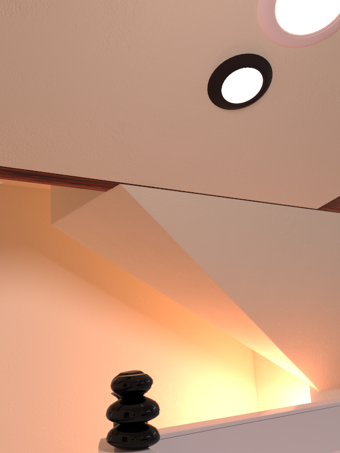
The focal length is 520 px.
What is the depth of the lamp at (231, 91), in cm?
182.7
